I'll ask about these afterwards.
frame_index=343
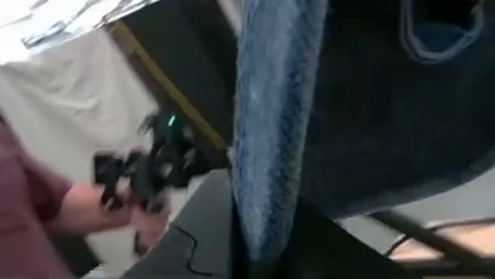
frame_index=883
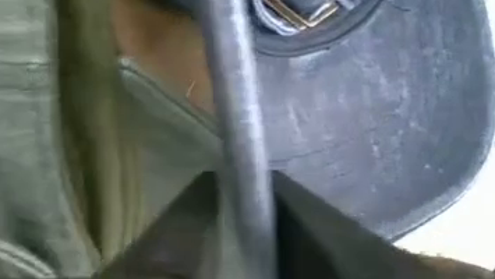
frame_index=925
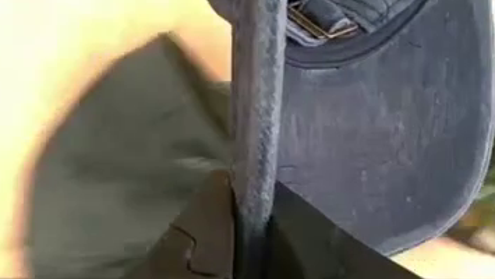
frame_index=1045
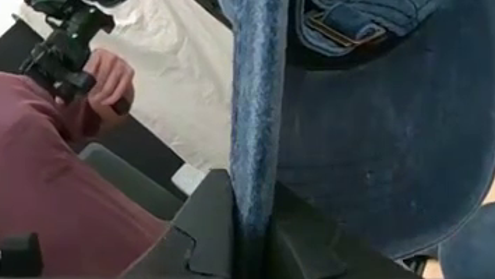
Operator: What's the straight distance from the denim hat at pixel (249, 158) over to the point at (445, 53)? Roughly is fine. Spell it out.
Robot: one hundred twelve millimetres
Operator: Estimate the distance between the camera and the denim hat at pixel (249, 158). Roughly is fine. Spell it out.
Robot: eighty-one millimetres
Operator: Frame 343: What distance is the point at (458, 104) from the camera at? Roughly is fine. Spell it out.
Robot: one hundred fifty-nine millimetres
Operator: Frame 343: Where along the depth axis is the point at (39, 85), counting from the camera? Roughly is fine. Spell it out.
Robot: two thousand three hundred sixteen millimetres
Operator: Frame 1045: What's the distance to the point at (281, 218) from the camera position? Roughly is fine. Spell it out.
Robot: eighty millimetres
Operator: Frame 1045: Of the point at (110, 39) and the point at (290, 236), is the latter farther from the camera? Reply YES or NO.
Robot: NO
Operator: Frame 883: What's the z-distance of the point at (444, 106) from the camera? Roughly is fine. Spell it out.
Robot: one hundred eighty-six millimetres
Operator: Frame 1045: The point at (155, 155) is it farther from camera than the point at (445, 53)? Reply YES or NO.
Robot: YES
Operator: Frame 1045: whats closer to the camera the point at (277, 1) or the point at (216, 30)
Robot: the point at (277, 1)
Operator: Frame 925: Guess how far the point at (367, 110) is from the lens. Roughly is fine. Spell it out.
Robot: one hundred fifty-four millimetres
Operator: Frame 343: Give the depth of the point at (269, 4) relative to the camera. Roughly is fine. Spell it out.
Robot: sixty-nine millimetres
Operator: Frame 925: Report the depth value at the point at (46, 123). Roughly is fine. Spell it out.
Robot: two hundred sixty-one millimetres
